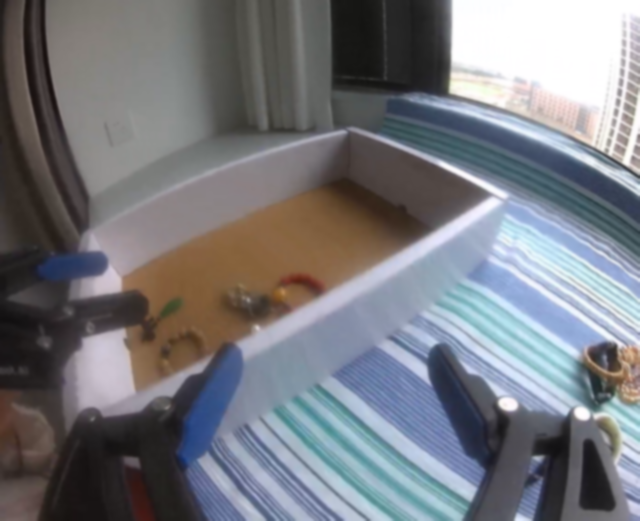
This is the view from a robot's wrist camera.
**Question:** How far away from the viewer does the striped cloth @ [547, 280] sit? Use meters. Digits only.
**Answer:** 0.314

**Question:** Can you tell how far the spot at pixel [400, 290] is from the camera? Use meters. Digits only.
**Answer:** 0.238

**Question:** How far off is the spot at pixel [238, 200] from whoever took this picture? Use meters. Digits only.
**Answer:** 0.438

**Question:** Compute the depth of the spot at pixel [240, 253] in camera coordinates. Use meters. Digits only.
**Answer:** 0.393

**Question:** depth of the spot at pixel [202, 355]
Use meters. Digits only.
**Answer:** 0.275

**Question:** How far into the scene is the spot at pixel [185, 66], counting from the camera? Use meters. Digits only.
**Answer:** 0.686

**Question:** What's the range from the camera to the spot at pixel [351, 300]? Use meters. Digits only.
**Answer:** 0.200

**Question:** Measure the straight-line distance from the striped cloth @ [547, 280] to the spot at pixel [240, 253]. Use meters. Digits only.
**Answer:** 0.451

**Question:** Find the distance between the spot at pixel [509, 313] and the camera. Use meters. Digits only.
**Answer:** 0.286

